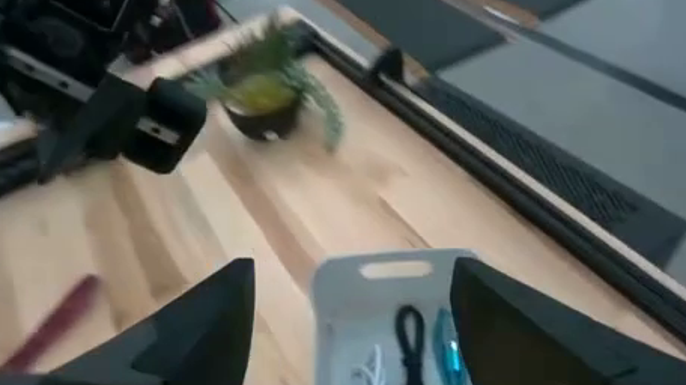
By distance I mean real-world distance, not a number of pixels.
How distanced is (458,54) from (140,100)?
212.5 centimetres

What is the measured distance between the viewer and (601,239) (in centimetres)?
45.6

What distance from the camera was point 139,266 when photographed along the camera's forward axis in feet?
1.683

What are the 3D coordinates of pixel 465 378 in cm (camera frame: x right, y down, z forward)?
(9.6, 14.6, 38.8)

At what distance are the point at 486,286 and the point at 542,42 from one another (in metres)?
2.402

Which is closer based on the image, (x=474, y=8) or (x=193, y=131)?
(x=193, y=131)

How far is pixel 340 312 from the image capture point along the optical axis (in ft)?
1.397

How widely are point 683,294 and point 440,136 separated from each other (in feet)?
0.920

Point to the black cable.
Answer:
[406, 357]

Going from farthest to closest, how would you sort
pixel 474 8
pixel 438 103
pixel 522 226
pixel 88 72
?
1. pixel 474 8
2. pixel 438 103
3. pixel 522 226
4. pixel 88 72

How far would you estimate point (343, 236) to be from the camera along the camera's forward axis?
0.512 metres

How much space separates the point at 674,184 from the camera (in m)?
1.613

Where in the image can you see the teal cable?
(453,373)

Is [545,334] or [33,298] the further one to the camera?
[33,298]

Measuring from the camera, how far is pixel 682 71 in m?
1.988

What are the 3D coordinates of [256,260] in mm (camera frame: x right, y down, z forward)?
(-91, 71, 503)

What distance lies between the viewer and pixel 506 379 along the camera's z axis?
84 mm

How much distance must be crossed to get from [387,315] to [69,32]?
324mm

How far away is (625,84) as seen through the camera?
1972 millimetres
